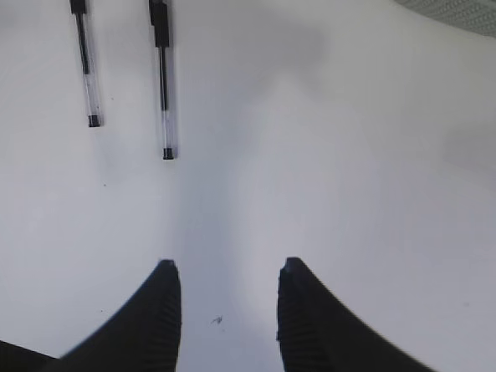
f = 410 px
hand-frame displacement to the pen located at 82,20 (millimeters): left: 101, up: 57 and forward: 232
